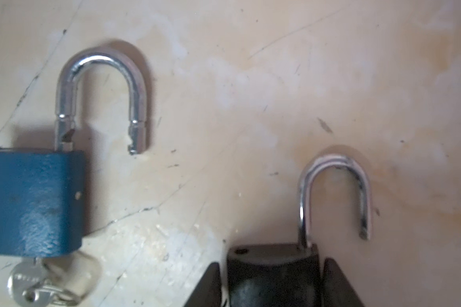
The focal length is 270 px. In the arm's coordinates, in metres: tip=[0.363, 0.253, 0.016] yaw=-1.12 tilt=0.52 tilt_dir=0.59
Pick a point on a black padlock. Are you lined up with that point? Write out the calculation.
Black padlock: pixel (274, 291)
Where the gripper would land: (265, 273)
Error right in the picture ≈ 0.003 m
Error up in the picture ≈ 0.002 m
Picture right, in the arm's axes = (cos(yaw), sin(yaw)) = (cos(-1.12), sin(-1.12)) = (0.436, -0.900)
Picture up, in the arm's axes = (-sin(yaw), cos(yaw)) = (0.900, 0.436)
Move = error right × picture right + error up × picture up = 0.003 × (0.436, -0.900) + 0.002 × (0.900, 0.436) = (0.003, -0.002) m
Goal = tip + move = (0.363, 0.253) + (0.003, -0.002) = (0.366, 0.251) m
Length of the move = √(0.003² + (-0.002)²) = 0.004 m
Lined up (within 0.02 m)? 0.004 < 0.02, so yes
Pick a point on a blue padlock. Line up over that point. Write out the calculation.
Blue padlock: pixel (28, 200)
Where the gripper would land: (265, 273)
Error right in the picture ≈ -0.082 m
Error up in the picture ≈ 0.028 m
Picture right, in the arm's axes = (cos(yaw), sin(yaw)) = (cos(-1.12), sin(-1.12)) = (0.436, -0.900)
Picture up, in the arm's axes = (-sin(yaw), cos(yaw)) = (0.900, 0.436)
Move = error right × picture right + error up × picture up = -0.082 × (0.436, -0.900) + 0.028 × (0.900, 0.436) = (-0.011, 0.086) m
Goal = tip + move = (0.363, 0.253) + (-0.011, 0.086) = (0.352, 0.339) m
Length of the move = √((-0.011)² + 0.086²) = 0.087 m
Lined up already (within 0.02 m)? 0.087 ≥ 0.02, so no
